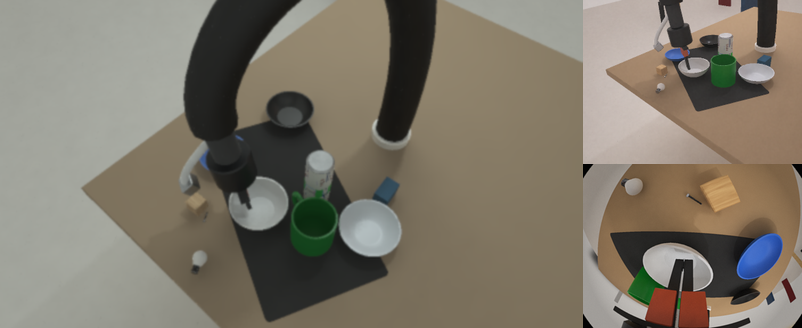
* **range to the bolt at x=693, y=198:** 88 mm.
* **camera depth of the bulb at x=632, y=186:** 61 mm.
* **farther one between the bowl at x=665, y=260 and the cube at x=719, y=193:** The bowl.
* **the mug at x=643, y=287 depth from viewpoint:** 133 mm.
